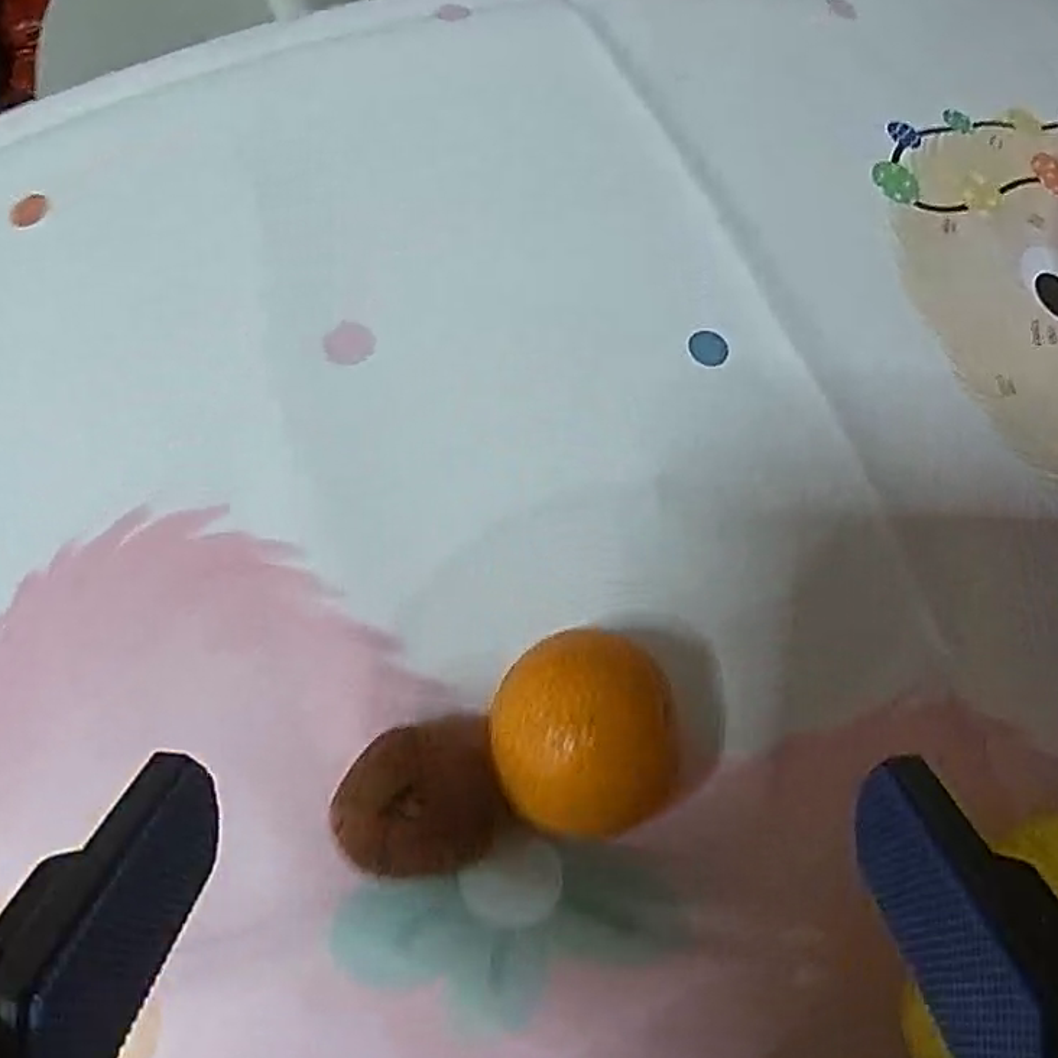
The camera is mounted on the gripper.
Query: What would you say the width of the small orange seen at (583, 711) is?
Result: 0.034 meters, roughly.
